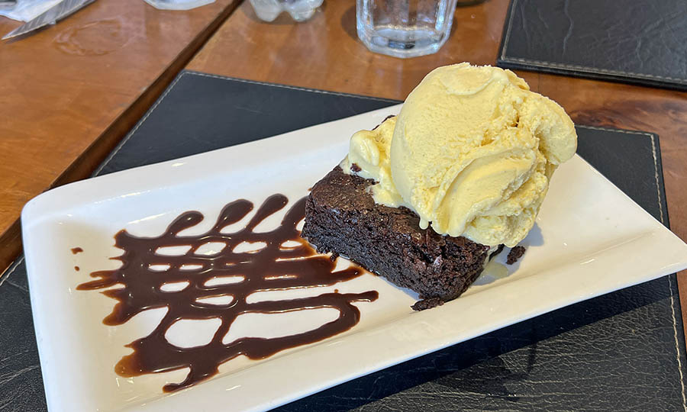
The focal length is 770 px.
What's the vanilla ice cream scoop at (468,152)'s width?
83 millimetres
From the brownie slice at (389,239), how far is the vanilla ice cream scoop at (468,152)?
44 millimetres
